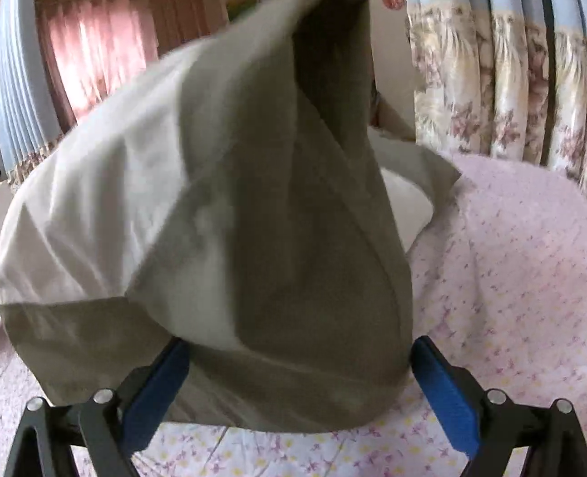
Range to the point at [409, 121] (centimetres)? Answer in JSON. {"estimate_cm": 217}
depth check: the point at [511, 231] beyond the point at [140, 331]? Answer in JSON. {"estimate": true}
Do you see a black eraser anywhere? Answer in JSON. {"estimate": false}
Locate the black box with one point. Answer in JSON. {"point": null}
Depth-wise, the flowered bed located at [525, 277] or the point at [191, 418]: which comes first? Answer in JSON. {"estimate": "point at [191, 418]"}
